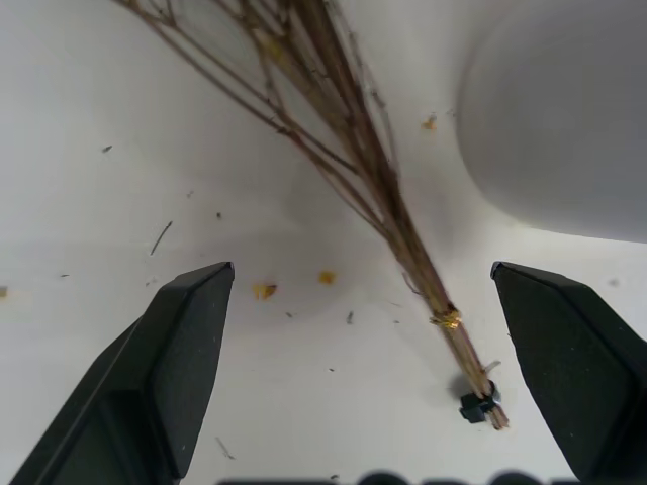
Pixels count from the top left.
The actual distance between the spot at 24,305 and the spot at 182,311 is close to 8.8cm.
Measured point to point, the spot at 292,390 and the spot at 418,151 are 9.2cm apart.
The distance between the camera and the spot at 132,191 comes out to 12.4cm.
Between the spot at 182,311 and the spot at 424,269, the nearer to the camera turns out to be the spot at 182,311.
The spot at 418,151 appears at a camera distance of 13.0cm.
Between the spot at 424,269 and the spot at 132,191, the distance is 9.5cm.
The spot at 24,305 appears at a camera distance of 12.6cm.
